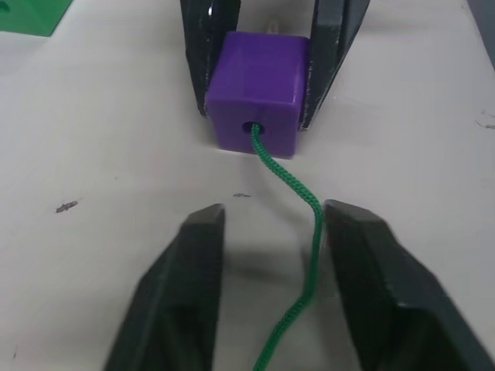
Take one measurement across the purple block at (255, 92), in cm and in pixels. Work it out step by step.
Real size ≈ 2.7 cm
Opposite edges: (209, 86), (301, 98)
Size in pixels = √((301 − 209)² + (98 − 86)²) = 93 px
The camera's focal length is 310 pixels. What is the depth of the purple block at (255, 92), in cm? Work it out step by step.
Distance from the camera = focal length × real size / size in pixels = 310 × 2.7 / 93 = 9.0 cm
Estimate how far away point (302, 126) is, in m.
0.097
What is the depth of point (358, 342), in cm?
6.9
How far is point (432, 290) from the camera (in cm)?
6.1
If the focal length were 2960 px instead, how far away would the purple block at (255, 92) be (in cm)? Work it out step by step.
Distance from the camera = focal length × real size / size in pixels = 2960 × 2.7 / 93 = 85.9 cm
